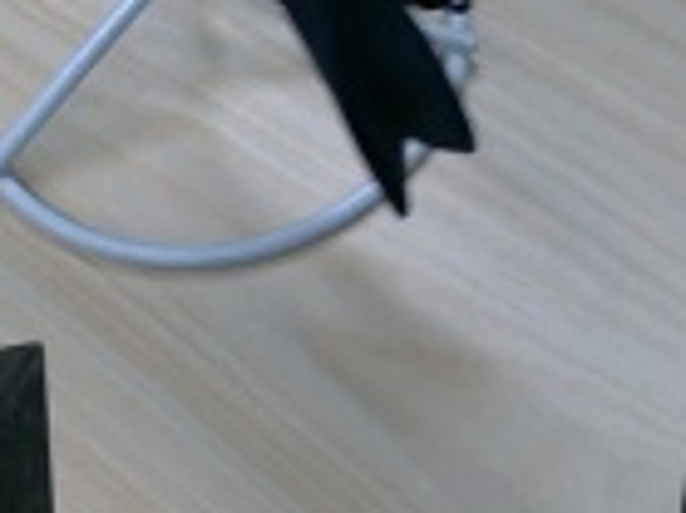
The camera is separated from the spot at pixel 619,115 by 26.7 cm.
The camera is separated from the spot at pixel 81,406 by 24.5 cm.
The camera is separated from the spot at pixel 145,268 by 25.8 cm.
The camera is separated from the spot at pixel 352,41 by 16.9 cm.
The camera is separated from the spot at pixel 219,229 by 26.2 cm.
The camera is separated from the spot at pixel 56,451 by 24.1 cm.
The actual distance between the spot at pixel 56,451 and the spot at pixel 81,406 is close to 1.2 cm.
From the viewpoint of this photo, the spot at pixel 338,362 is 24.5 cm away.
